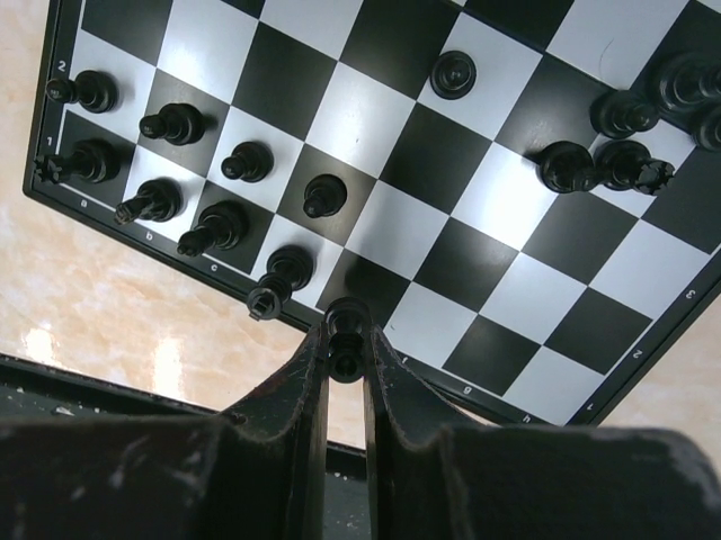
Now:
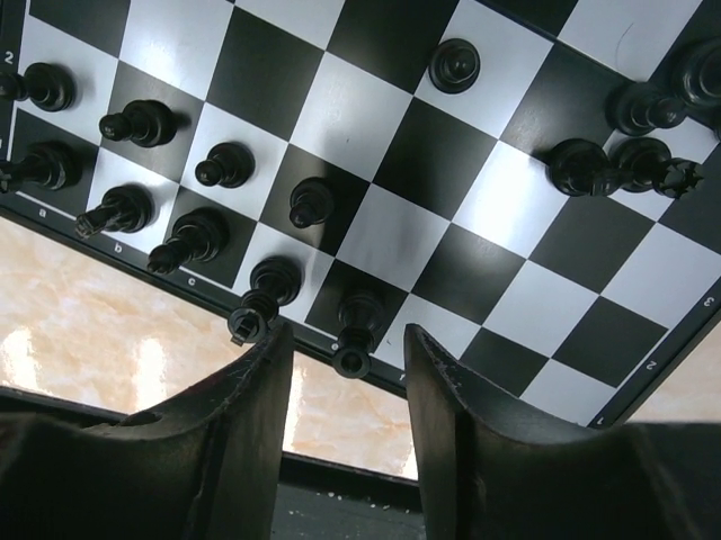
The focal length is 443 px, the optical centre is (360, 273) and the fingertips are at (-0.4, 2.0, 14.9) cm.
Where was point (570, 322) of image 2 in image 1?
[561, 311]
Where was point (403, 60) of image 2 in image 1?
[407, 69]
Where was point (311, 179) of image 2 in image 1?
[324, 175]
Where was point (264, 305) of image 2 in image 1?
[279, 287]
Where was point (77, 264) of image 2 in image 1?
[110, 252]
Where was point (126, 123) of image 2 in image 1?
[162, 123]
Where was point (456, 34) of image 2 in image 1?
[454, 47]
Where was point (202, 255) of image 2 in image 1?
[224, 243]
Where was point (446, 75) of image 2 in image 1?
[444, 83]
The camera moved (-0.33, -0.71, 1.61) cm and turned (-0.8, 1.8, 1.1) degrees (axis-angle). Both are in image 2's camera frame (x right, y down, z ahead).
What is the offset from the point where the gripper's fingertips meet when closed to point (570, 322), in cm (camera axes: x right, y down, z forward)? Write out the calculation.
Same point in image 1: (561, 311)
Lens distortion: small
With the camera's turn undone = (561, 311) rotated by (0.8, -1.8, -1.1) degrees = (545, 301)
Disparity in x = 545 - 570 = -25 px
Pixels from centre = 545 - 360 = 185 px
Depth = (focal length * move right - pixels from centre * move ahead) / disparity = (443 * (-0.33) - 185 * 1.61) / (-25) = (-146.19 - 297.85) / (-25) = -444.04 / (-25) = 17.8 cm
Right of the camera = (x - centre x) * depth / focal length = (570 - 360) * 17.8 / 443 = 8.4 cm
Down from the camera = (y - centre y) * depth / focal length = (322 - 273) * 17.8 / 443 = 2.0 cm
Offset = (right, down, depth) - fingertips = (8.4, 2.0, 17.8) - (-0.4, 2.0, 14.9) = (8.8, 0.0, 2.9) cm
Between the fingers? no
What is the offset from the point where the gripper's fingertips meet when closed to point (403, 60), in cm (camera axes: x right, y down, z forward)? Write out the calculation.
Same point in image 1: (407, 69)
Lens distortion: small
With the camera's turn undone = (407, 69) rotated by (0.8, -1.8, -1.1) degrees = (389, 61)
Disparity in x = 389 - 403 = -14 px
Pixels from centre = 389 - 360 = 29 px
Depth = (focal length * move right - pixels from centre * move ahead) / disparity = (443 * (-0.33) - 29 * 1.61) / (-14) = (-146.19 - 46.69) / (-14) = -192.88 / (-14) = 13.8 cm
Right of the camera = (x - centre x) * depth / focal length = (403 - 360) * 13.8 / 443 = 1.3 cm
Down from the camera = (y - centre y) * depth / focal length = (60 - 273) * 13.8 / 443 = -6.6 cm
Offset = (right, down, depth) - fingertips = (1.3, -6.6, 13.8) - (-0.4, 2.0, 14.9) = (1.7, -8.6, -1.1) cm
Between the fingers? no
